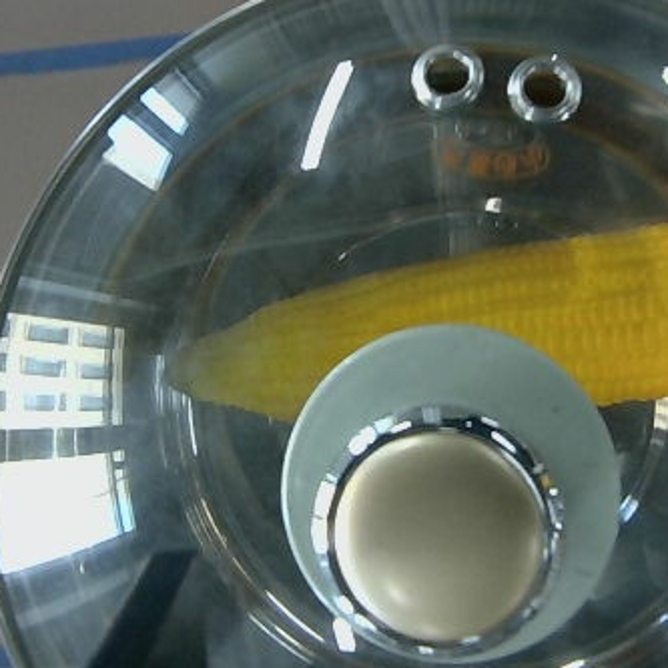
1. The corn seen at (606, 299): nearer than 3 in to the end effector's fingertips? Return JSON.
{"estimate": false}
